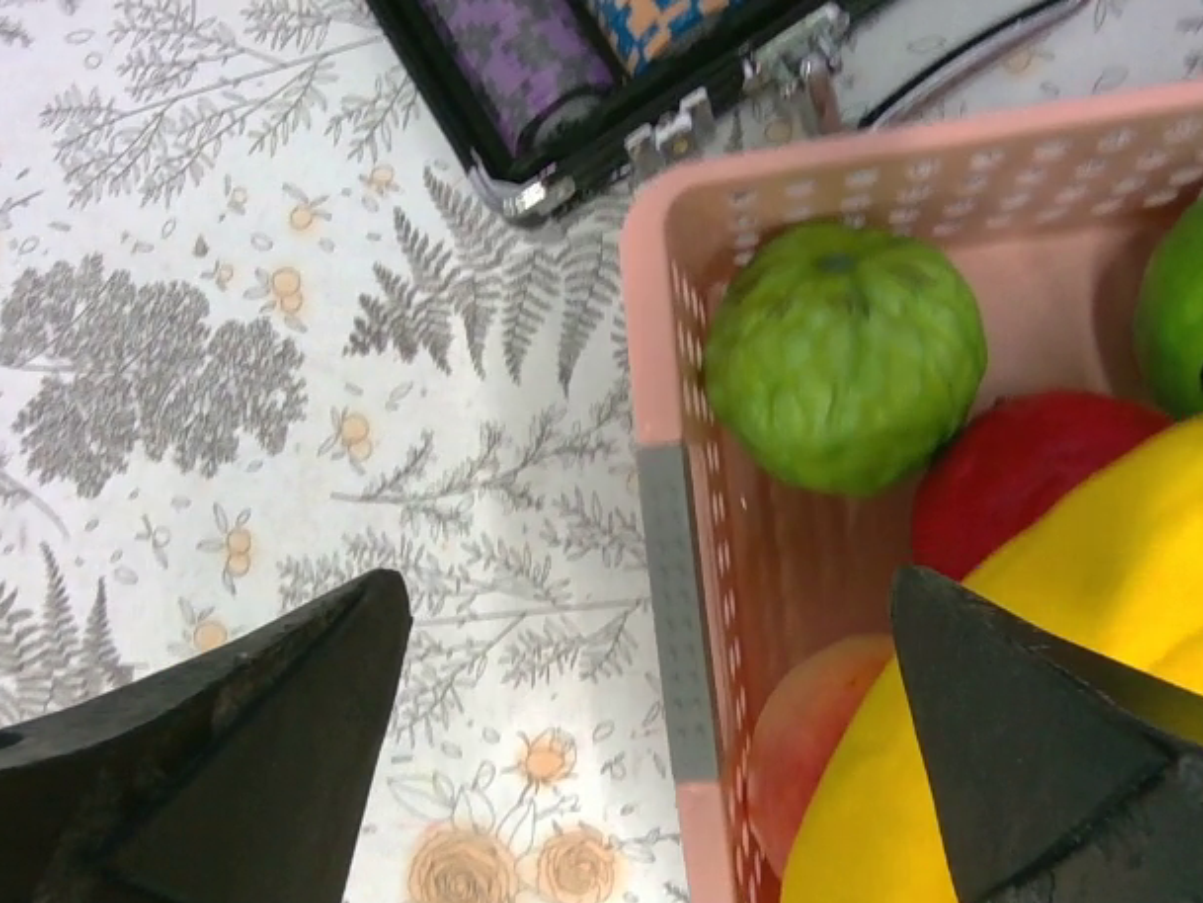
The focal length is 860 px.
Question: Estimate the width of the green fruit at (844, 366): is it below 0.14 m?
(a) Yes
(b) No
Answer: a

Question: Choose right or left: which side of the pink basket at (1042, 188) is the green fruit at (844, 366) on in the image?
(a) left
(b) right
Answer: a

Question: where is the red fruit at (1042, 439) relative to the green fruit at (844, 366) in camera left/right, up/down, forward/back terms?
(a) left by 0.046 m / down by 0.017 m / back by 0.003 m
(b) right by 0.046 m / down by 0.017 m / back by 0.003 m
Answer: b

